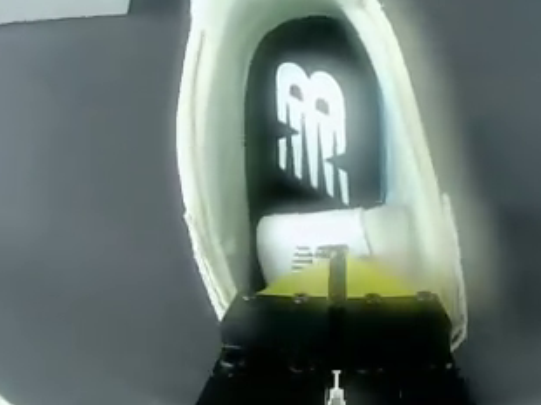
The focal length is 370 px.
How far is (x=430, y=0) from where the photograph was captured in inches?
6.67

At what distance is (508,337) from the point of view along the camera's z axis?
0.191 m

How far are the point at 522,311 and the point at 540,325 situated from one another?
2.2cm

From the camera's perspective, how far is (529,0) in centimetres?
15.9

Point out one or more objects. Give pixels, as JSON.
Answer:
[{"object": "white tongue", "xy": [311, 234]}]

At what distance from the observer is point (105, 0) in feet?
0.576

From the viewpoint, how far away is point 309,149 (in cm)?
13.5

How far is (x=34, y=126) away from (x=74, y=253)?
89 millimetres

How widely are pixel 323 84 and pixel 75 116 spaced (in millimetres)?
167

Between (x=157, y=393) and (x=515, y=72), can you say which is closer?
(x=515, y=72)

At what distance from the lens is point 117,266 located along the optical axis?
21.8 cm

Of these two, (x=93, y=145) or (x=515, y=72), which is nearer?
(x=515, y=72)

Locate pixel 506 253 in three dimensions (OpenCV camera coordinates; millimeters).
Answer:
(135, 37, 184)

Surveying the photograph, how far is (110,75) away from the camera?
0.202 metres

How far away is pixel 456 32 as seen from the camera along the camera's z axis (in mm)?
170

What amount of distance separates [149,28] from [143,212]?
10.7 centimetres

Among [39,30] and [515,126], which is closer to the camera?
[515,126]

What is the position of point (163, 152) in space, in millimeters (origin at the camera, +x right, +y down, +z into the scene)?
(-61, -26, 203)
